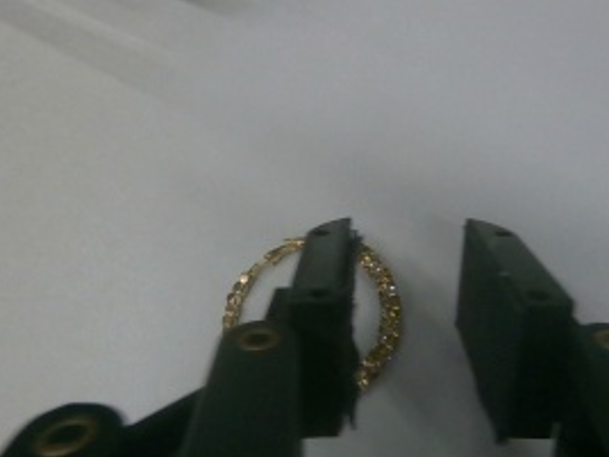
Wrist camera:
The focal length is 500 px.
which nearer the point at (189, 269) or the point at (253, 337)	point at (253, 337)
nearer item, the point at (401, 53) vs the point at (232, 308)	point at (232, 308)
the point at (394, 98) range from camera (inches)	6.0
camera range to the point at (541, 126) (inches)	5.4
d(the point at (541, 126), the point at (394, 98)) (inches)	1.8
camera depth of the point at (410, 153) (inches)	5.6
